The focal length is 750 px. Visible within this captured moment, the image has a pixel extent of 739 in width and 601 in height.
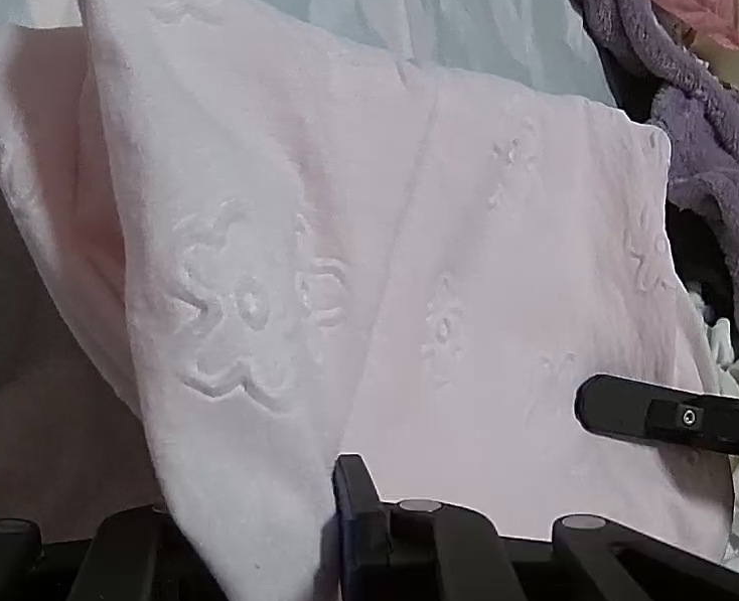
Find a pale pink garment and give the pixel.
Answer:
(298, 249)

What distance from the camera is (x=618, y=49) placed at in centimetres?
71.2

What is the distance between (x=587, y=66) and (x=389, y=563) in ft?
2.172

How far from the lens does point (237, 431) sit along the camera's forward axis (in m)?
0.108

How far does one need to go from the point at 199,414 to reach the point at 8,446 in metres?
0.090

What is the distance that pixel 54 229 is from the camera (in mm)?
118

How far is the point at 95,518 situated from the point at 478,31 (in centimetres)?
39.5

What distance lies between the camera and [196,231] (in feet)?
0.356

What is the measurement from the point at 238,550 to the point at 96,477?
0.095 meters

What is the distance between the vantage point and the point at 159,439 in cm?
10.2

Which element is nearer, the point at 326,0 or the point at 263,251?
the point at 263,251

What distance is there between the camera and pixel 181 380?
0.339ft

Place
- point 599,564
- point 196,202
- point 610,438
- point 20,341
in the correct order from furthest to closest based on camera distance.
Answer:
1. point 610,438
2. point 20,341
3. point 196,202
4. point 599,564

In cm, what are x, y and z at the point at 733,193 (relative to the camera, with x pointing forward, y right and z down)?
(64.8, 34.7, -10.0)

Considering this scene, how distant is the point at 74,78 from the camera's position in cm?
12.3

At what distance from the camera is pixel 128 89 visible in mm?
107

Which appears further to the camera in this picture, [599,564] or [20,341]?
[20,341]

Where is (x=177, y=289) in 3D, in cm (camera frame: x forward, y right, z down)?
(10.4, -2.7, -0.2)
